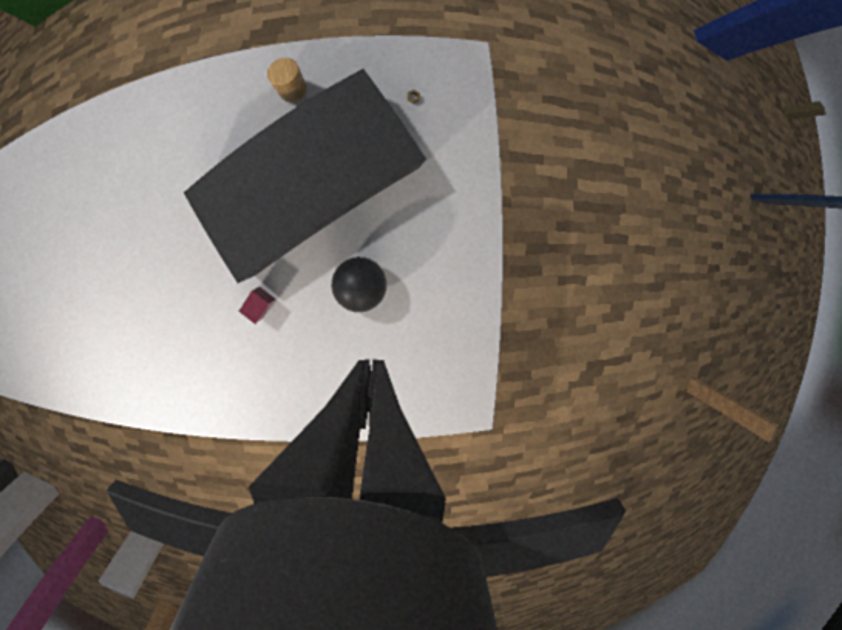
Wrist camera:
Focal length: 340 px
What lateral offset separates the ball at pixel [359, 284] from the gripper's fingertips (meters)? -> 0.03 m to the left
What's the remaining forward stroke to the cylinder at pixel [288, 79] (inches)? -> 9 in
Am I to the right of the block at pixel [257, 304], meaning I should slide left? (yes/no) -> yes
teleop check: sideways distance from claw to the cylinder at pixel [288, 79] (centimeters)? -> 11 cm to the left
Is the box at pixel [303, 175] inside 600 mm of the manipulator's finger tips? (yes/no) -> yes
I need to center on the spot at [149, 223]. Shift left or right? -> left
